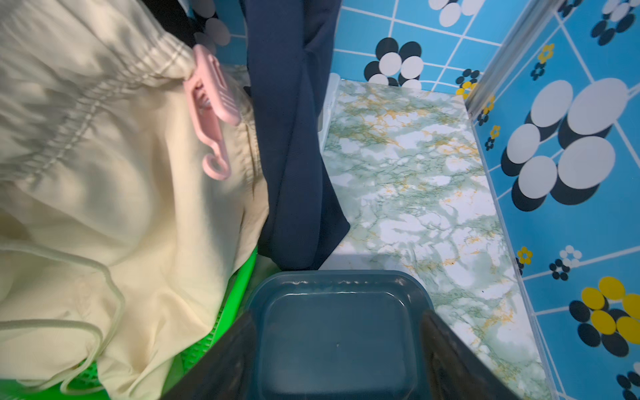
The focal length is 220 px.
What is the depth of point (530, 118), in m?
0.45
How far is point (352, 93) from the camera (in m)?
0.60
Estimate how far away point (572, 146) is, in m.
0.37
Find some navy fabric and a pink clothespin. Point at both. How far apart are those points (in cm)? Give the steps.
Navy fabric: at (290, 27), depth ≈ 11.9 cm
Pink clothespin: at (210, 97), depth ≈ 12.0 cm
Offset across the image ≈ 5.6 cm
Depth offset = 12.0 - 11.9 = 0.1 cm
Total distance = √(offset across the image² + depth offset²) = √(5.6² + 0.1²) = 5.6 cm
